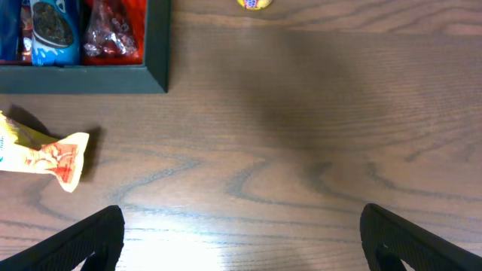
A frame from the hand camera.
forward distance from the jaw tips along the gripper's pointing direction to the blue mint packet at (56, 46) (mm) = 184
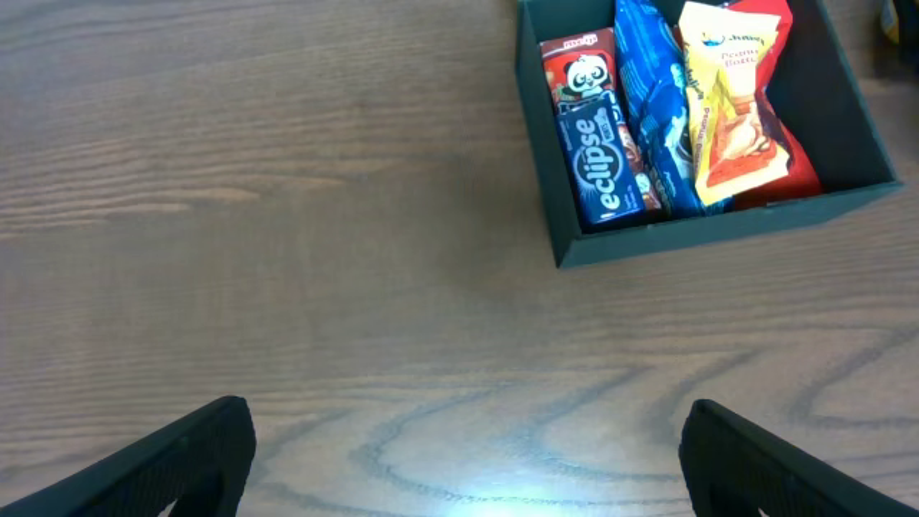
forward distance from the jaw tips along the gripper's pointing direction to the yellow packet at (728, 36) (mm) = 248
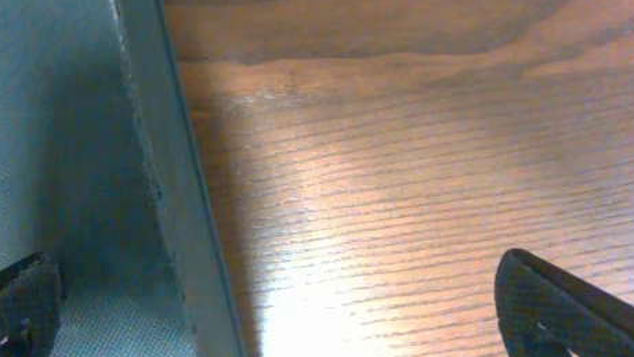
forward distance from the jaw tips along the gripper's pointing direction to the box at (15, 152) (mm) = 31
